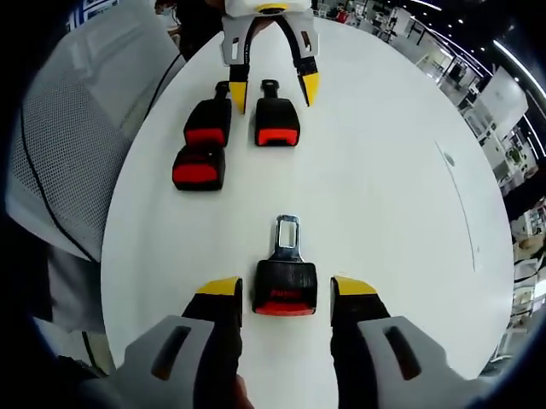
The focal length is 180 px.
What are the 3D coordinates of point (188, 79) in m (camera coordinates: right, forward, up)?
(-0.183, 0.270, 0.253)

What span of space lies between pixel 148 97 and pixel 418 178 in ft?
1.66

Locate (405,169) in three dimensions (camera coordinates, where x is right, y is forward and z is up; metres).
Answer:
(0.213, 0.247, 0.057)

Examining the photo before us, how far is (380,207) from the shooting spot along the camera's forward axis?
0.21m

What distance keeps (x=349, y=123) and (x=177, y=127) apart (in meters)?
0.27

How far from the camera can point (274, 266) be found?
13.6cm

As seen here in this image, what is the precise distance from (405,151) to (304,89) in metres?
0.22

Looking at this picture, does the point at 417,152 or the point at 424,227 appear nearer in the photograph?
the point at 424,227

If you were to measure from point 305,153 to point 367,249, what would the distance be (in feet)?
0.45

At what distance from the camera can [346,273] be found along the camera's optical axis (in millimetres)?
167

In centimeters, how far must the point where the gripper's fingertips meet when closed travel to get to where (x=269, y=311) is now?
2.4

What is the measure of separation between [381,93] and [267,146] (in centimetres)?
36.8

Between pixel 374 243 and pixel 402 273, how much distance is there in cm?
6.0

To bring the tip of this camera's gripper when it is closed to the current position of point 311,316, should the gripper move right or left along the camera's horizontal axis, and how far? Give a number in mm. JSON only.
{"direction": "right", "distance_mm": 27}

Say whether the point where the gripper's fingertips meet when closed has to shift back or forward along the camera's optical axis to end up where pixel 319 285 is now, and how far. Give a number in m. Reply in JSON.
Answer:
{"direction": "forward", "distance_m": 0.034}

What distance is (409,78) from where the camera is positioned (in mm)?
475

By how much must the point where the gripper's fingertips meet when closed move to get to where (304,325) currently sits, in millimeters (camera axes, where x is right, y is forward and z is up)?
(20, 15, -52)

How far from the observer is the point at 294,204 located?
191 mm

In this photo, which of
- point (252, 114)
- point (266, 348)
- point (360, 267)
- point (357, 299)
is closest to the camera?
point (357, 299)

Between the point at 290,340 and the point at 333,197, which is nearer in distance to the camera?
the point at 290,340

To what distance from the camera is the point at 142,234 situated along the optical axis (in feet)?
0.49

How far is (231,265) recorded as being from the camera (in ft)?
0.51

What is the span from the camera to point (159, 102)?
23.6cm

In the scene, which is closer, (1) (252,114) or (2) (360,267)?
(2) (360,267)

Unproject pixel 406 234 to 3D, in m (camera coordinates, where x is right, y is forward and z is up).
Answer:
(0.170, 0.196, -0.041)

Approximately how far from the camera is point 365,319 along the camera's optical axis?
0.201ft

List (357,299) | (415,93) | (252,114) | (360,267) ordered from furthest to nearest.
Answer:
(415,93)
(252,114)
(360,267)
(357,299)
